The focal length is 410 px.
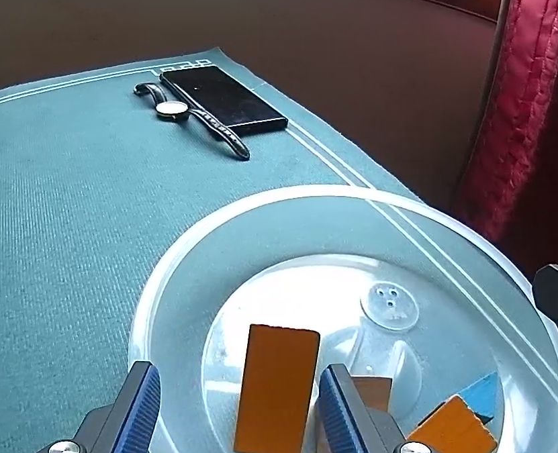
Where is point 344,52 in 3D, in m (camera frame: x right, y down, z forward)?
(0.116, -0.297, 0.654)

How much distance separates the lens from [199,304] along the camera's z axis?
8.08 inches

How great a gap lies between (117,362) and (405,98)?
0.67 meters

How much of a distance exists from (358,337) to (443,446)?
84 millimetres

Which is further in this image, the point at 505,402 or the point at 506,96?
the point at 506,96

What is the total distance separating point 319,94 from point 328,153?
0.38 metres

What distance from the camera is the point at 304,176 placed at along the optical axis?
1.077 feet

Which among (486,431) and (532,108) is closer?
(486,431)

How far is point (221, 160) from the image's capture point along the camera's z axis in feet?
1.08

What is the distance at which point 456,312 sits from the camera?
9.37 inches

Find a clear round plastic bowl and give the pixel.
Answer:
(370, 205)

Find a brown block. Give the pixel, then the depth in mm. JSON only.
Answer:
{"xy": [373, 392], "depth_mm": 164}

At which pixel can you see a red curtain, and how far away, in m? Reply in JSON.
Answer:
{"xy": [524, 31], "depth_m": 0.451}

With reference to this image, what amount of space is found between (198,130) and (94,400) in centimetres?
26.3

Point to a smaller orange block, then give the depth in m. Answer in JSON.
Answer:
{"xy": [454, 430], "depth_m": 0.139}

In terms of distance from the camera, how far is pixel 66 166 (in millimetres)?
300

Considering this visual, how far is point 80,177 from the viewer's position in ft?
0.96

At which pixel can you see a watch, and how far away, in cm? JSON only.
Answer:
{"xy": [172, 109], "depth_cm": 37.7}

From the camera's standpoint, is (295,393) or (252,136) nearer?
(295,393)

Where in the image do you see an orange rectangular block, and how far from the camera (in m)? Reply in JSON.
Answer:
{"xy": [277, 390], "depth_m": 0.160}

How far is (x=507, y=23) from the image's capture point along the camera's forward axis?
1.617 ft

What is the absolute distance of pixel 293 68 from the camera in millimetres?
677

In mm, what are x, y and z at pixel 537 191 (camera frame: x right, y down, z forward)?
(340, -53, 466)
